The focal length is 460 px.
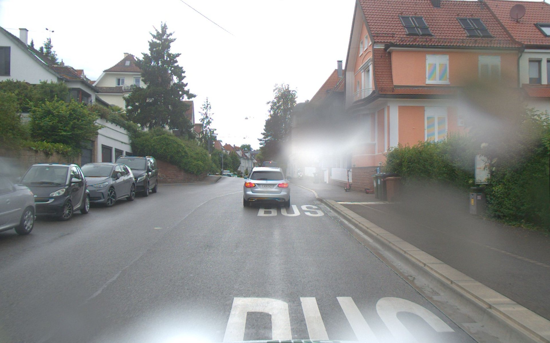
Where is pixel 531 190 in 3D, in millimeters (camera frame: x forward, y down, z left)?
(10298, 457, -5609)

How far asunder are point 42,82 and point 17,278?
32.6 metres

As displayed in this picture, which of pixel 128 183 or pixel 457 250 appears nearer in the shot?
pixel 457 250

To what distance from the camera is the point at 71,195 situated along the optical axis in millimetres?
12929

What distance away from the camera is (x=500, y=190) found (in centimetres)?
1141

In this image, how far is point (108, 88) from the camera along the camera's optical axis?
2547 inches

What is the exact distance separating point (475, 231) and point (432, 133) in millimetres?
19713

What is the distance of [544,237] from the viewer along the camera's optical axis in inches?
349

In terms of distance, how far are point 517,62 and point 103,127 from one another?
25.4 meters

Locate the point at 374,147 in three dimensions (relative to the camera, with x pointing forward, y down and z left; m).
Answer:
(30.84, -1.38, -6.36)

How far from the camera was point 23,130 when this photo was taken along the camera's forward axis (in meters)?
18.6

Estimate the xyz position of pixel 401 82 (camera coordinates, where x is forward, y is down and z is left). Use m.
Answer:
(28.30, -5.02, -7.44)

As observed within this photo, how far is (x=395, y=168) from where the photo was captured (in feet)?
63.3

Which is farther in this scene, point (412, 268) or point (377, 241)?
point (377, 241)

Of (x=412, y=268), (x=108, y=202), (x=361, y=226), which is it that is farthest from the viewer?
(x=108, y=202)

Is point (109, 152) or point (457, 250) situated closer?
point (457, 250)

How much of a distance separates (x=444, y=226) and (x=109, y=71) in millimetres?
61878

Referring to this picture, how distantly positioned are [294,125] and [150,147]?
88.1 feet

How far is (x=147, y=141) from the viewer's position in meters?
38.6

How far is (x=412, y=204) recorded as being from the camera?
53.5ft

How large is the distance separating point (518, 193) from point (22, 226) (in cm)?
1113

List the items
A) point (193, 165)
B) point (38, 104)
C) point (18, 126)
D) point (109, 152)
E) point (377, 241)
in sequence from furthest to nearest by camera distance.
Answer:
point (193, 165), point (109, 152), point (38, 104), point (18, 126), point (377, 241)

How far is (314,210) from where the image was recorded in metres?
16.3
